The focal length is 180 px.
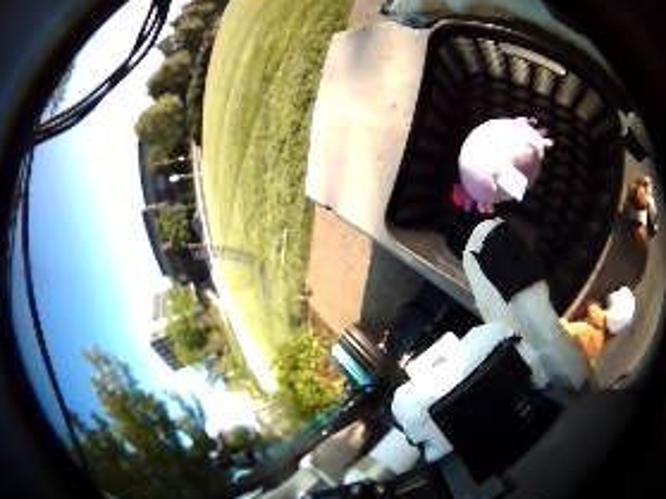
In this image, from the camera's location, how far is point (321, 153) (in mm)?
548

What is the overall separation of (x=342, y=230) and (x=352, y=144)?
3.075 ft

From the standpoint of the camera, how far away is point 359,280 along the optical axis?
1.39m

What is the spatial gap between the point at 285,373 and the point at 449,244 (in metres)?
2.10

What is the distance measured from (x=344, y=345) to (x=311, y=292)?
1.70 meters

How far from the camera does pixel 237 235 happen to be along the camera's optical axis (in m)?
4.21

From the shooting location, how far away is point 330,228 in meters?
1.48

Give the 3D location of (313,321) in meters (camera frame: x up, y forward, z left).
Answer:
(-0.929, 2.243, 0.251)

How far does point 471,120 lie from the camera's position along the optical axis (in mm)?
224

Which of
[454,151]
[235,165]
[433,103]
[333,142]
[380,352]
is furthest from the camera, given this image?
[235,165]

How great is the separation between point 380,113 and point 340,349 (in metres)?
0.59

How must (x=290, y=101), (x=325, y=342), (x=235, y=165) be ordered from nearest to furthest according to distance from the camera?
(x=290, y=101) → (x=325, y=342) → (x=235, y=165)

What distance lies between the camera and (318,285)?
1.88 meters

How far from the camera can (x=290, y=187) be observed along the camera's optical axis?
1.76 metres

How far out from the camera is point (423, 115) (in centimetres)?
20.3

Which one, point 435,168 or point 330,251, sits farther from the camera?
point 330,251

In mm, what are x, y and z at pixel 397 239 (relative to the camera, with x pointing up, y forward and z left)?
(16, 280, -103)

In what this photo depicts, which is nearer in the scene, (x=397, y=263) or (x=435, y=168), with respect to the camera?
(x=435, y=168)

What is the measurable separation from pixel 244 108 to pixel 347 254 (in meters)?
2.89

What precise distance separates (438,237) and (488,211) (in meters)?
0.12

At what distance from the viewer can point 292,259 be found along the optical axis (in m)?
2.15

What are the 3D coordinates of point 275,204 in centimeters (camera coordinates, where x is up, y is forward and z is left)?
(55.5, 212.4, 69.8)
